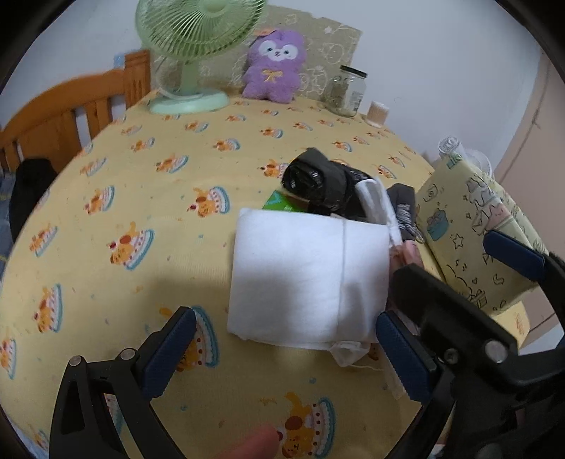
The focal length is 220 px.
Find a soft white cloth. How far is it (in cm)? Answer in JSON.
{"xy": [310, 278], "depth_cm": 10.3}
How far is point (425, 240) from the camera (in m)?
0.211
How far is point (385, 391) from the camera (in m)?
0.104
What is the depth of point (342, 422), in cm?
9.0
